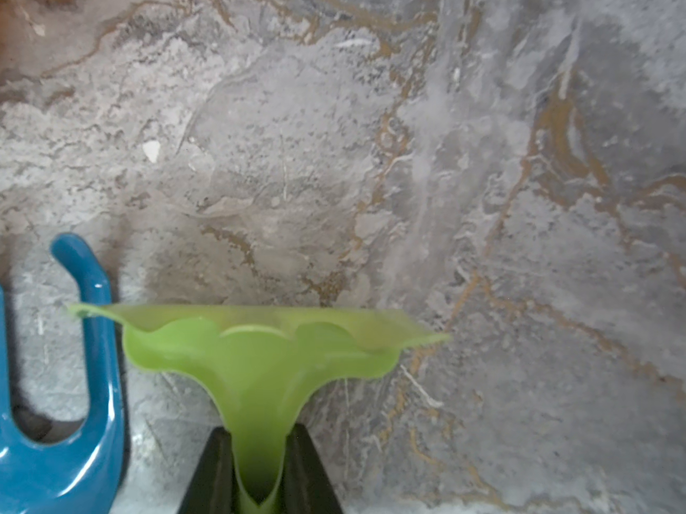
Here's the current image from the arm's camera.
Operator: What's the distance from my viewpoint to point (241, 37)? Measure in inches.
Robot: 3.9 inches
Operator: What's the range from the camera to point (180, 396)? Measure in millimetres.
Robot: 101 millimetres
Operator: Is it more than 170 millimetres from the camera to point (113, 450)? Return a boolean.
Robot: false
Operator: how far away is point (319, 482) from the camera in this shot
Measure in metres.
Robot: 0.074 metres
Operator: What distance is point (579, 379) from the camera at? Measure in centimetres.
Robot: 13.1 centimetres
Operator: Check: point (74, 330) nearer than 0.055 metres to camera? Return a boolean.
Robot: false
